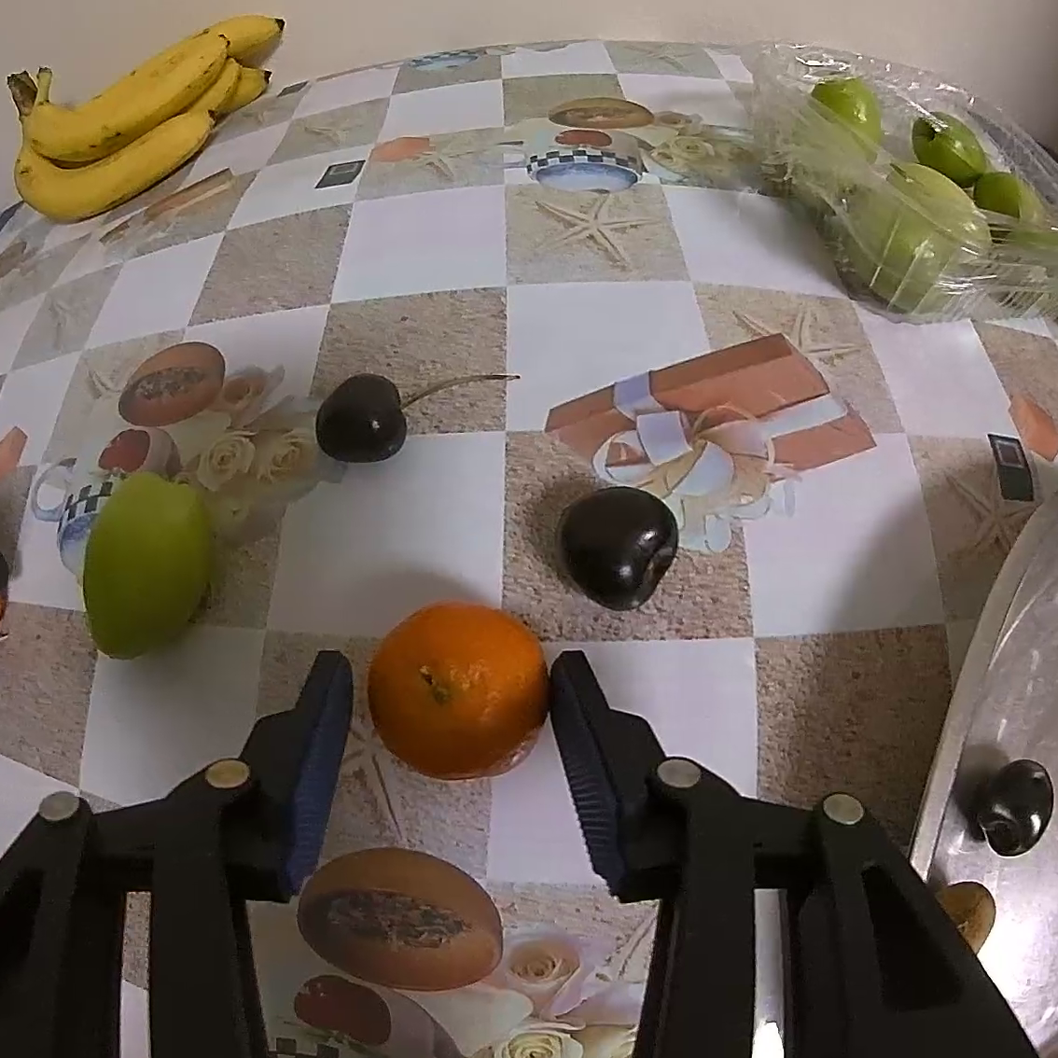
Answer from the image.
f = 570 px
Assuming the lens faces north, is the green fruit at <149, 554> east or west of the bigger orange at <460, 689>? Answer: west
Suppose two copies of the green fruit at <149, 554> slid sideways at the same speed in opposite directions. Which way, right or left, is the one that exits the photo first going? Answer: left
